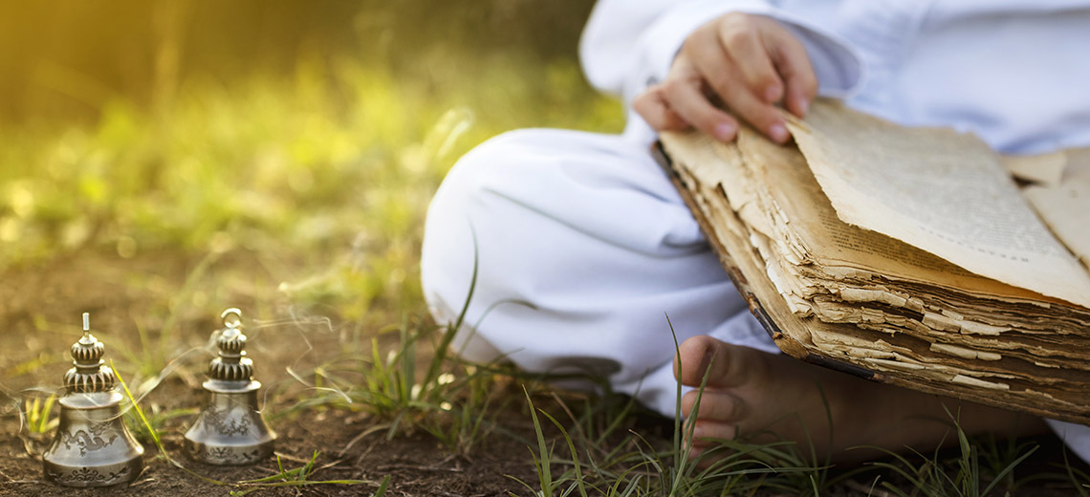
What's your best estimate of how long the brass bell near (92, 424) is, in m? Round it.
It comes to about 0.08 m.
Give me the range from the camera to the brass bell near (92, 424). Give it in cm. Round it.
Around 55 cm.
